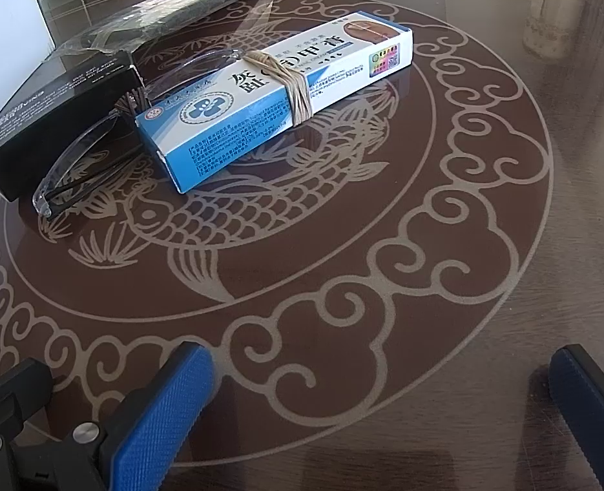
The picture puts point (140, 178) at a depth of 178 millimetres.
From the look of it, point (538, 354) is 105 millimetres from the camera.
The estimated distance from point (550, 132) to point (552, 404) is 130 millimetres.
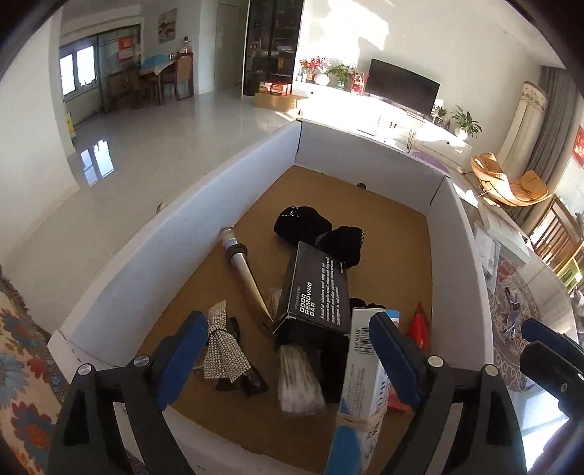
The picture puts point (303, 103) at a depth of 2291 millimetres.
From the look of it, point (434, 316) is 237 millimetres from the camera.
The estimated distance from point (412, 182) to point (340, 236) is 252 millimetres.
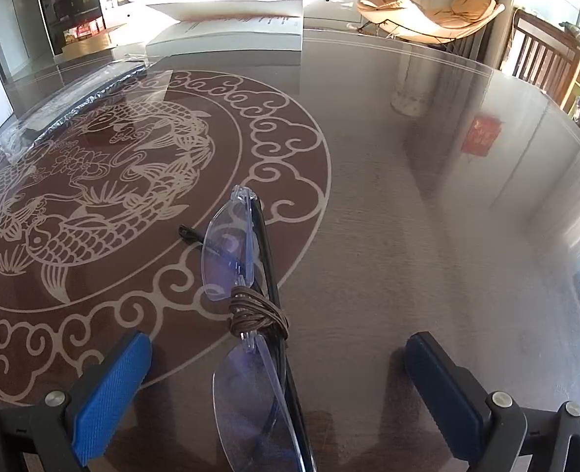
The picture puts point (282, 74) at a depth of 271 millimetres.
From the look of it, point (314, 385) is 105 millimetres from the camera.
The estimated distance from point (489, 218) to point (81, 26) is 3249 millimetres.
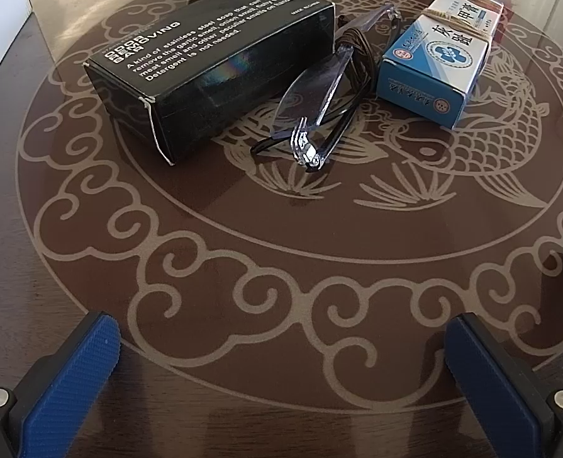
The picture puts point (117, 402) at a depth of 103 millimetres.
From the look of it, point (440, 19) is 175 millimetres from the camera.
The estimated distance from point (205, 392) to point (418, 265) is 81 millimetres.
